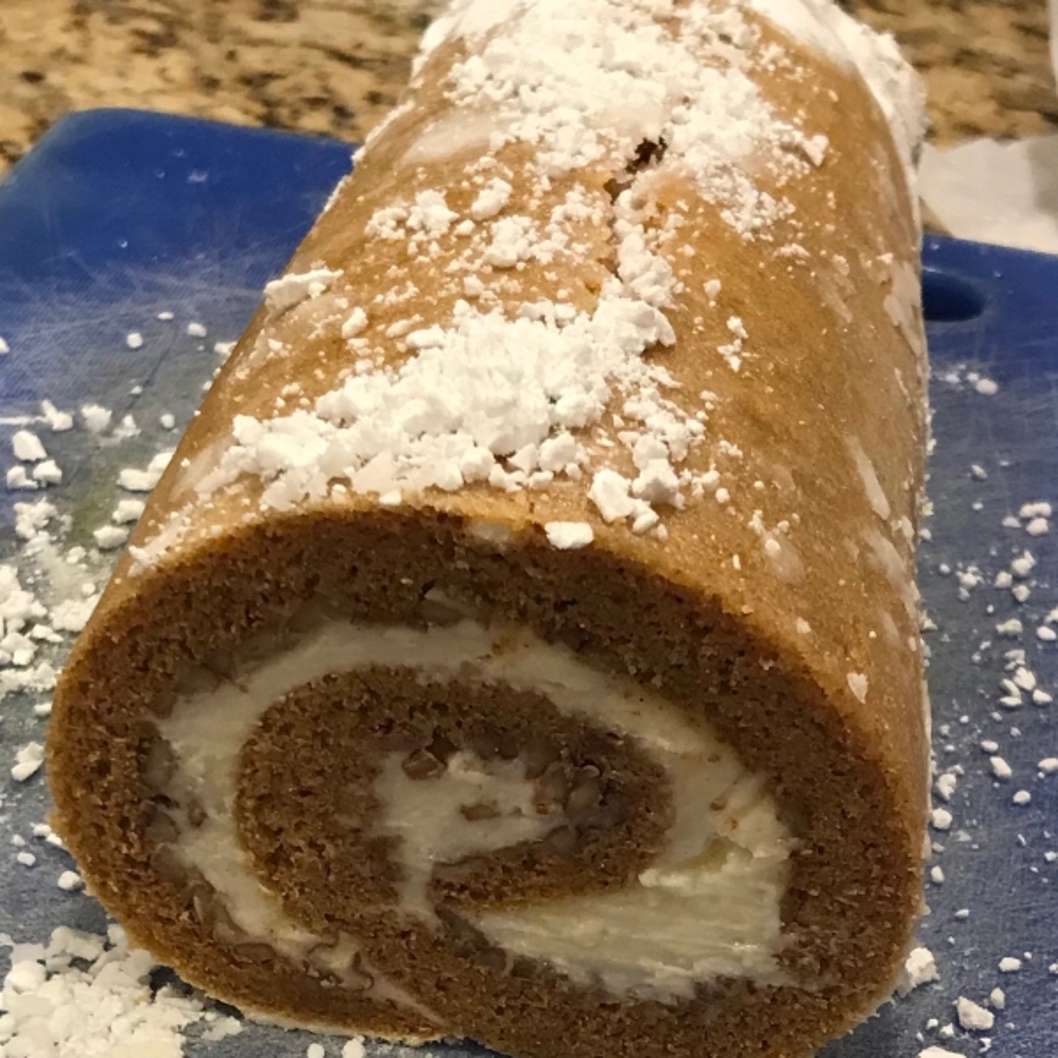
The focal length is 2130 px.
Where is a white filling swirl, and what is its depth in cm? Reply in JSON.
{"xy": [429, 822], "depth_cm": 20.2}
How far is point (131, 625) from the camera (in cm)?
18.9
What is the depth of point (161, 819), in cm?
20.4
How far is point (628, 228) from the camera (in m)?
0.20
